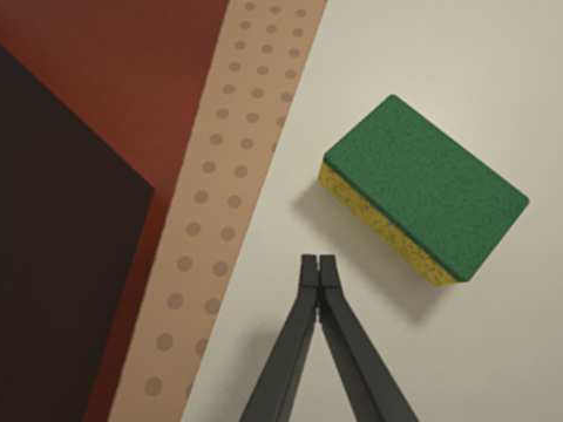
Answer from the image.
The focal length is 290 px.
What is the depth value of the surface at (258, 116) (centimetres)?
Roughly 22.3 centimeters

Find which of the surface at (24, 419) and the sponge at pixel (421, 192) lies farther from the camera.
The surface at (24, 419)

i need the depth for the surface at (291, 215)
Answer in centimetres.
Roughly 19.7 centimeters

